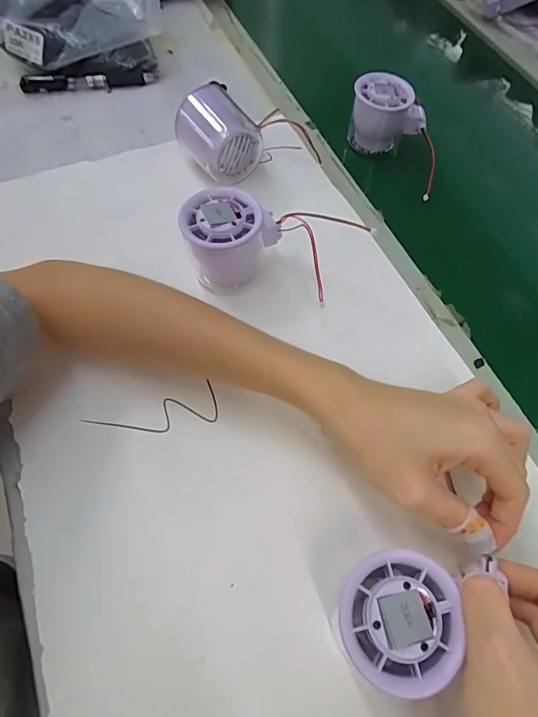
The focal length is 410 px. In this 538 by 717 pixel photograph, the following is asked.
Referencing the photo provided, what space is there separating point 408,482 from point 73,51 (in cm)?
51.6

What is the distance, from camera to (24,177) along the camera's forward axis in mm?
401

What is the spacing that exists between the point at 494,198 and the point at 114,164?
423 mm

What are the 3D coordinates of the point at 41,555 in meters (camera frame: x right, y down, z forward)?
(-0.127, 0.114, 0.242)

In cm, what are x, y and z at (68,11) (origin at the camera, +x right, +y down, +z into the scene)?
(-19.5, -34.3, 45.4)

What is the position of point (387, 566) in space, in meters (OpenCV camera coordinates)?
(0.060, 0.104, 0.194)

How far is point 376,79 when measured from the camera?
41.2 centimetres

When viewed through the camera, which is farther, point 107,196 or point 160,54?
point 160,54

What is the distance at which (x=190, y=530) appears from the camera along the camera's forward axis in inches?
10.10

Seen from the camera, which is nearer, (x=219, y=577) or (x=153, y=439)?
(x=219, y=577)

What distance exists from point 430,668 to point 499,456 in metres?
0.10

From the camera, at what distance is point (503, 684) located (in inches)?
5.74

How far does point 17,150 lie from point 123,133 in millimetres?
96

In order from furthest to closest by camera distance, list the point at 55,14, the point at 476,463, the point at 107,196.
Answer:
1. the point at 55,14
2. the point at 107,196
3. the point at 476,463

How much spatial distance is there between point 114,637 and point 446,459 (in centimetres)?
20.1

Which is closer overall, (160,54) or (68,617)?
(68,617)

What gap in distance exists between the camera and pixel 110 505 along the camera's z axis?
0.26m

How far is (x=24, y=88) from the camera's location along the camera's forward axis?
18.15 inches

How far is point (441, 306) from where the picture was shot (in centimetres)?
33.8

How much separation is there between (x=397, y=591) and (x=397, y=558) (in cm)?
1.5

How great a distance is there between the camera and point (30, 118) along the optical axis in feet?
1.46

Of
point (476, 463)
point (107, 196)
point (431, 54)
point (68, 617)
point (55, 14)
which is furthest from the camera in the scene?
point (431, 54)

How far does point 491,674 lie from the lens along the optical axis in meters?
0.15
